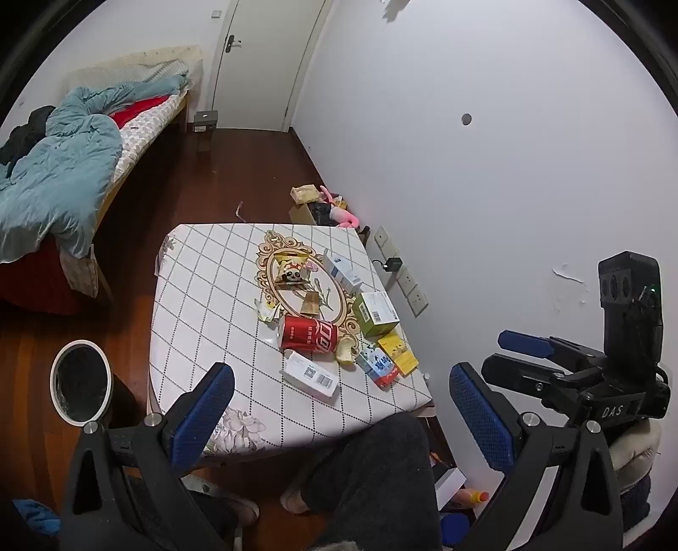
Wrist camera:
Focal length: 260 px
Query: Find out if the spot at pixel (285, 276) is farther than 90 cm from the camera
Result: no
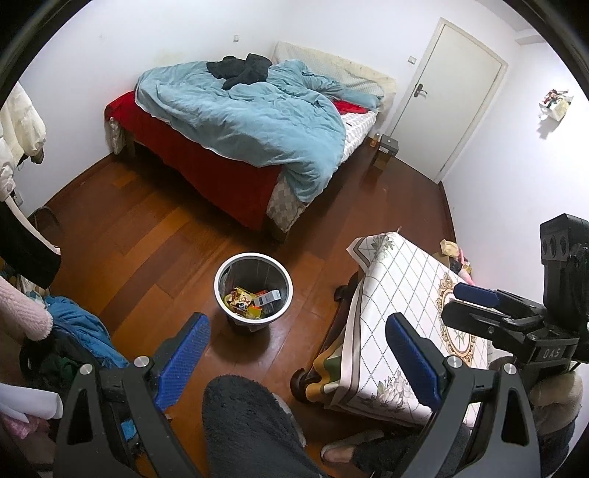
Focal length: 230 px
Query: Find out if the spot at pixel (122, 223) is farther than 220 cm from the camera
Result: no
